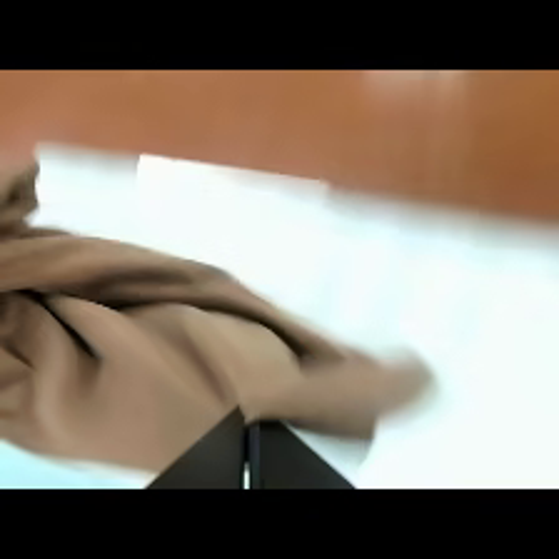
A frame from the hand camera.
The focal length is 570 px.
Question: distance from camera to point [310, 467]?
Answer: 14.2 cm or so.

